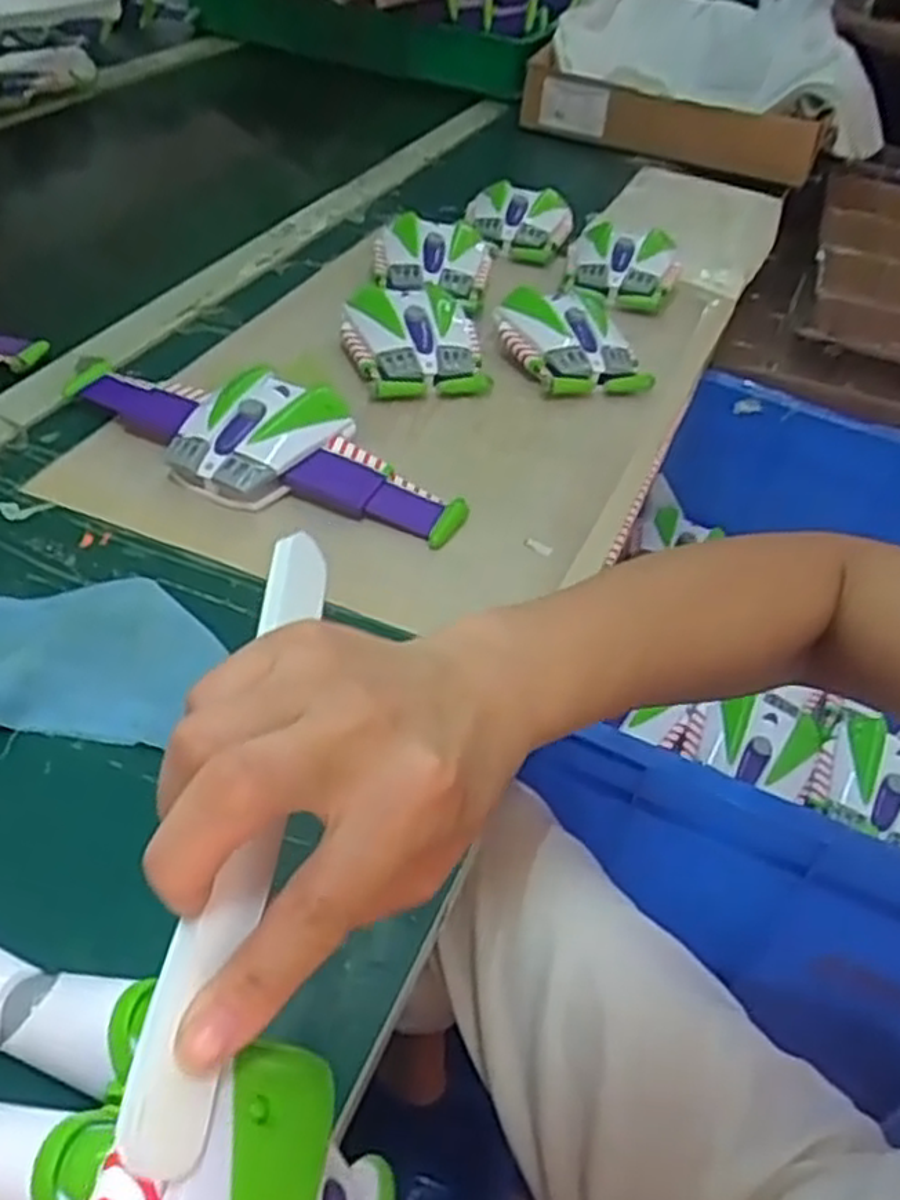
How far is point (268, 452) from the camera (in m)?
0.60
